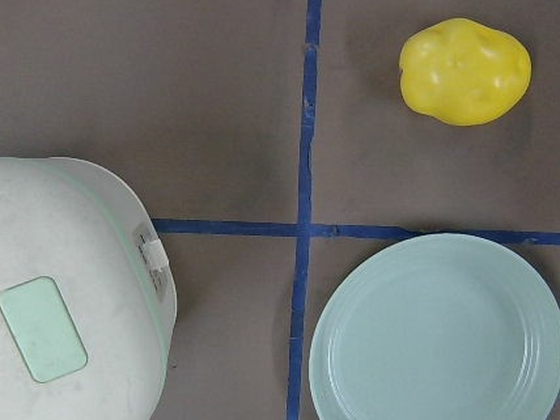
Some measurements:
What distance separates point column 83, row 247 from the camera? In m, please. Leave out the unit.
0.269
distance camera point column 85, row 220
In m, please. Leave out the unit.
0.274
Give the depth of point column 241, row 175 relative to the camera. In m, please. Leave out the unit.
0.450
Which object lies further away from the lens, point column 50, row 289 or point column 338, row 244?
point column 338, row 244
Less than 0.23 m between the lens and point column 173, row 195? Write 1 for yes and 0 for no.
0
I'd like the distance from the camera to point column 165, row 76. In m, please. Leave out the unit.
0.437
